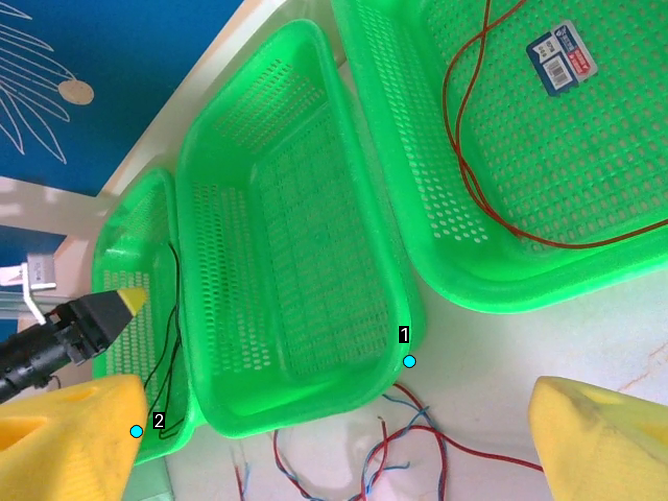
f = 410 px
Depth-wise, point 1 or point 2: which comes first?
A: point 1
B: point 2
B
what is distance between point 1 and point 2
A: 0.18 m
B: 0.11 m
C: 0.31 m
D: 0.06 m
C
